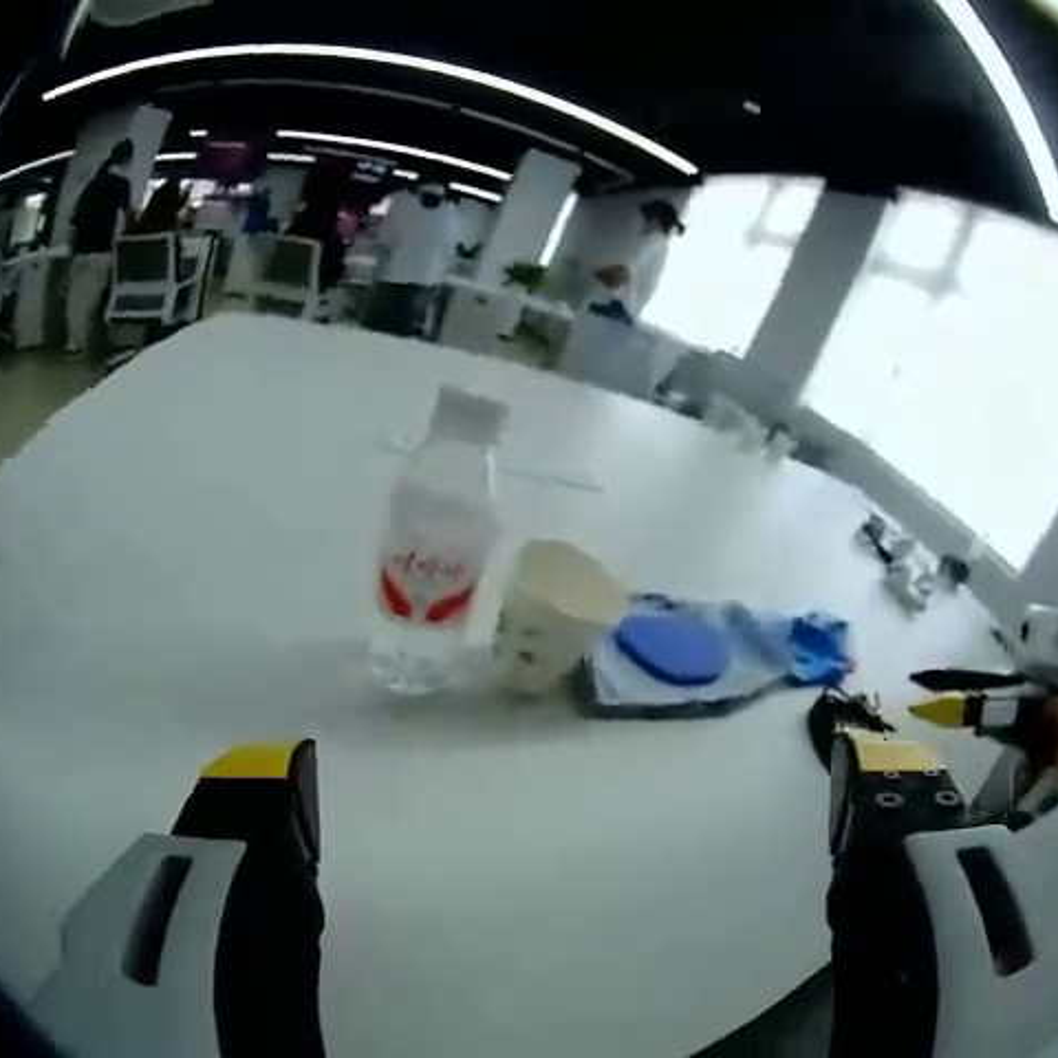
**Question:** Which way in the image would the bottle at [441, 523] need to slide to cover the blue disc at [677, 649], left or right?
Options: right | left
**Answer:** right

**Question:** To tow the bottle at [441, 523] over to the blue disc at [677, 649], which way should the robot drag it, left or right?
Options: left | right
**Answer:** right

